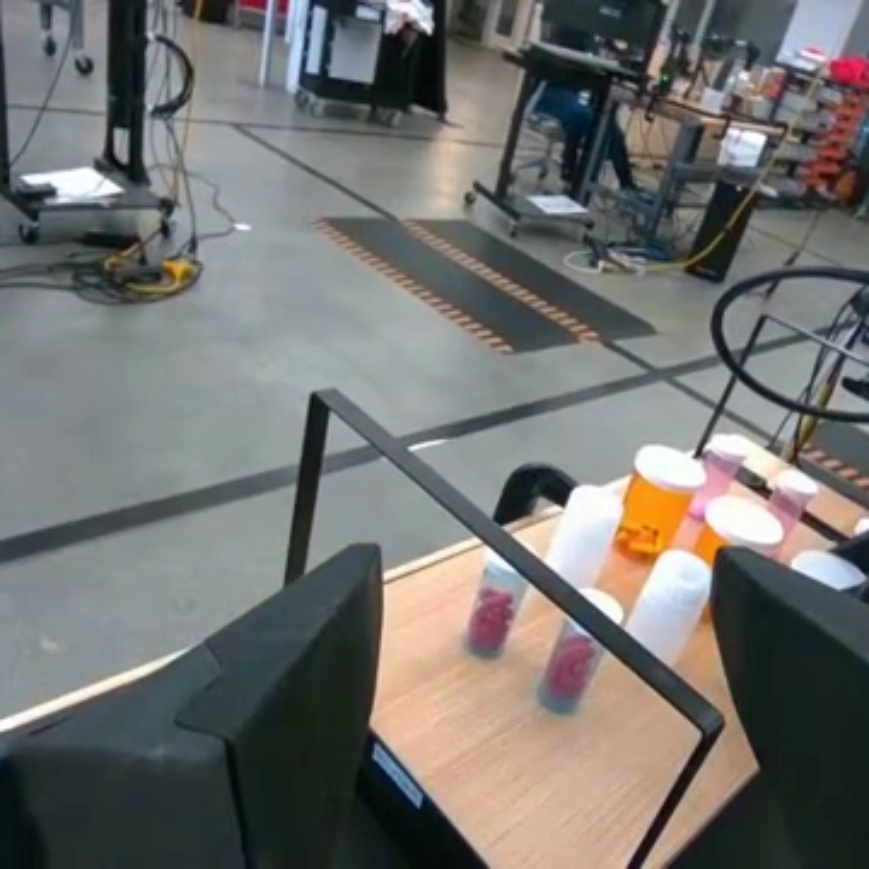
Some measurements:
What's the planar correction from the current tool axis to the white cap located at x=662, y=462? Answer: In the gripper frame, pointing the fingers straight at the white cap located at x=662, y=462 calls for a shift of 10.4 cm right and 12.7 cm down.
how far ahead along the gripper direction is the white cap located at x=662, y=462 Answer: To be level with the white cap located at x=662, y=462, the gripper must still advance 36.7 cm.
